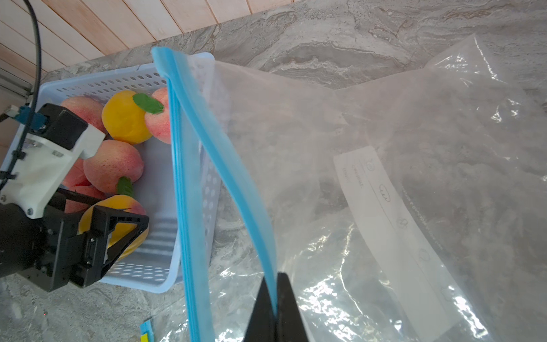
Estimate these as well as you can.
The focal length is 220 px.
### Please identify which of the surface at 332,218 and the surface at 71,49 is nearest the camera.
the surface at 332,218

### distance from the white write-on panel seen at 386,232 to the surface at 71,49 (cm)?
71.1cm

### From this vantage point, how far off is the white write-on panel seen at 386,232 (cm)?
24.4cm

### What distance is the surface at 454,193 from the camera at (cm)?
23.4cm

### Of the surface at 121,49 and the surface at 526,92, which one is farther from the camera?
the surface at 121,49

